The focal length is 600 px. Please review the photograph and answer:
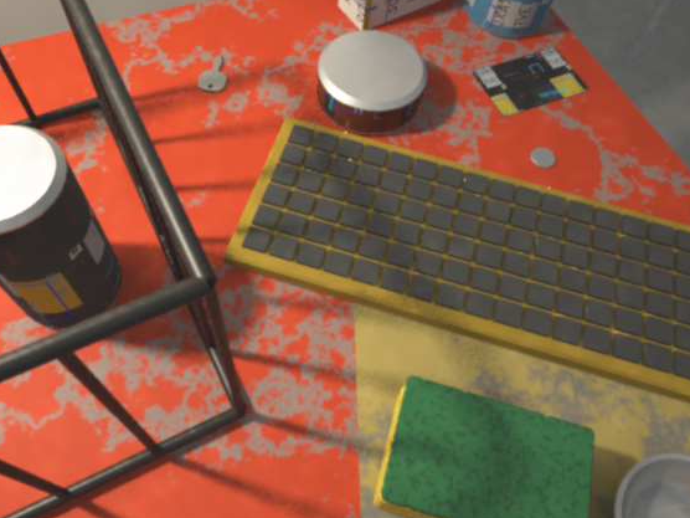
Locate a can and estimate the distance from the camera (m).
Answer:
(25, 222), 0.274 m

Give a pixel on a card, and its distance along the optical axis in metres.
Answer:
(529, 81), 0.512 metres

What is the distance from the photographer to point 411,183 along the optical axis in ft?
1.408

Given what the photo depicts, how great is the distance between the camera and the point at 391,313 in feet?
1.295

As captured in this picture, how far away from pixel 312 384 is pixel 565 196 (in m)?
0.229

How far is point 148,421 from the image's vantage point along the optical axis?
350mm

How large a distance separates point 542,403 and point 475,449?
0.076 metres

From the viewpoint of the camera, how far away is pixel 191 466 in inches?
13.39

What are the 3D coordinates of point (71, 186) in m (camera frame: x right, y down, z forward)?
(-0.138, -0.036, 0.296)

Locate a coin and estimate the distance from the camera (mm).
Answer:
[542, 158], 470 mm

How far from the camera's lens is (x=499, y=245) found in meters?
0.412

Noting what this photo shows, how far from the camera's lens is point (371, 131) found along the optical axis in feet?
1.516

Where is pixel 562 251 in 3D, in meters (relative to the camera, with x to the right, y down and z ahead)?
(0.150, -0.005, 0.415)

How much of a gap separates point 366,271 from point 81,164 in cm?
22.8

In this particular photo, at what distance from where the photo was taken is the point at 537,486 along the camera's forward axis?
317mm

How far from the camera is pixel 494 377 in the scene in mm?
382

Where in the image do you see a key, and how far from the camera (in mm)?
(212,78), 481 mm
